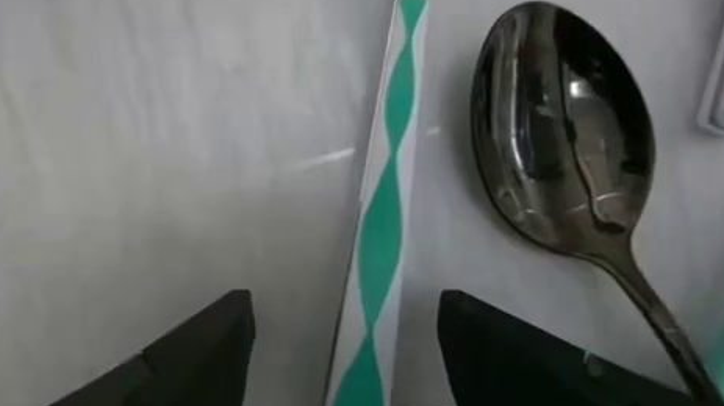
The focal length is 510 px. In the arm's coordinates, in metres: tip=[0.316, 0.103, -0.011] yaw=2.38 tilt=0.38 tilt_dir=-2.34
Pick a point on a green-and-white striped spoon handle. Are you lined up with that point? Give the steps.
Green-and-white striped spoon handle: pixel (377, 277)
Spot straight below the gripper: (342, 307)
Gap right in the picture: about 0.006 m
Gap up in the picture: about 0.008 m
Picture right, in the arm's axes = (cos(yaw), sin(yaw)) = (cos(2.38), sin(2.38)) = (-0.724, 0.690)
Picture up, in the arm's axes = (-sin(yaw), cos(yaw)) = (-0.690, -0.724)
Move = gap right * picture right + gap up * picture up = 0.006 * (-0.724, 0.690) + 0.008 * (-0.690, -0.724) = (-0.010, -0.002) m
Target = tip + move = (0.316, 0.103) + (-0.010, -0.002) = (0.306, 0.101) m
Distance to move = sqrt((-0.010)^2 + (-0.002)^2) = 0.010 m
Lined up (within 0.02 m)? 0.010 < 0.02, so yes
